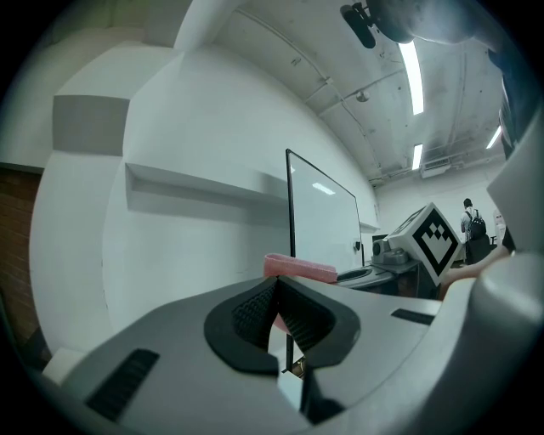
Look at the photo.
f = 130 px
Prompt: Work out which of pixel (375, 190) and pixel (230, 218) is closer to the camera.
Response: Pixel (230, 218).

Prompt: Quick one: pixel (280, 98) or pixel (248, 265), which is farther out from the camera?
Response: Pixel (280, 98).

Prompt: Please tell me the depth of pixel (238, 248) as seen from the camera. I need it in mm. No need to be exact.
Response: Around 705mm.

Prompt: So is pixel (190, 134) further from the camera than 220mm, would you say?
Response: Yes.

Prompt: Distance of pixel (274, 264) from the lens? I need it in mm. No need to be exact.
Response: Around 148mm.

Prompt: Can you measure pixel (274, 264) to pixel (230, 218)? I need it in mm. No need to be exact.
Response: Around 610mm.

